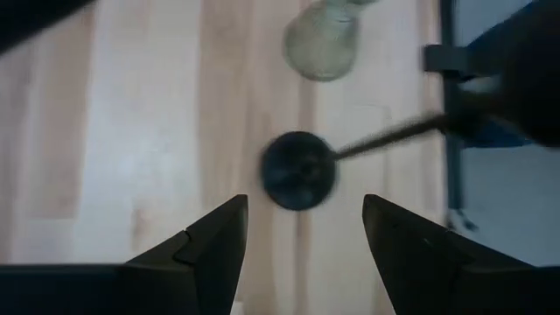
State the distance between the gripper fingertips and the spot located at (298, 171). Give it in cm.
14.4 centimetres.
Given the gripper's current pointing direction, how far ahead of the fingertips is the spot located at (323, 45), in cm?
16.7 centimetres.
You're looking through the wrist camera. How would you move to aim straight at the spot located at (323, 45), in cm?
Right by 2.5 centimetres, then up by 6.5 centimetres.
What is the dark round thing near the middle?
A small cup or bowl-like object
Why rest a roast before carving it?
Resting helps the meat keep more of its juices when it is cut.
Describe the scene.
A blurry view looks down on a pale surface with darker streaks, with two black gripper fingers at the bottom edge. A dark round object sits near the middle, with a greenish object above it. A blurred dark shape with a thin rod reaches in from the right, where there is also a grey area with a dark edge.
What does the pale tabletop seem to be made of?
Wood
